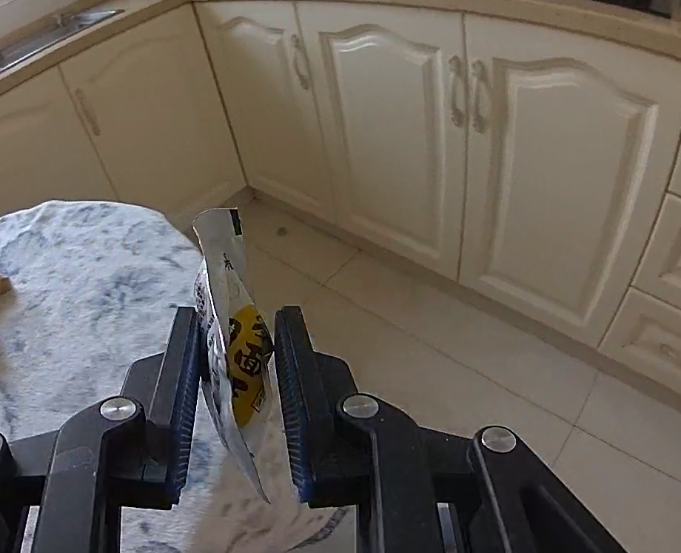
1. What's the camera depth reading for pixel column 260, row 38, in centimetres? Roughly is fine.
98 cm
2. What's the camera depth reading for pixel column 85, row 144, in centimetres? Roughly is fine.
98 cm
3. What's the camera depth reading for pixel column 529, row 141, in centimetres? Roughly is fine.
74 cm
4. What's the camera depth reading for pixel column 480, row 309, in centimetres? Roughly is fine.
115 cm
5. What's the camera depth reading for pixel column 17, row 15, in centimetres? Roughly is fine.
104 cm
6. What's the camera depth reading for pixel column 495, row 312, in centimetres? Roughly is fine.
113 cm
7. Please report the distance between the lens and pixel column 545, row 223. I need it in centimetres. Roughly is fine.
83 cm
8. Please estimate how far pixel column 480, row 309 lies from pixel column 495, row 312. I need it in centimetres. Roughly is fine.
4 cm
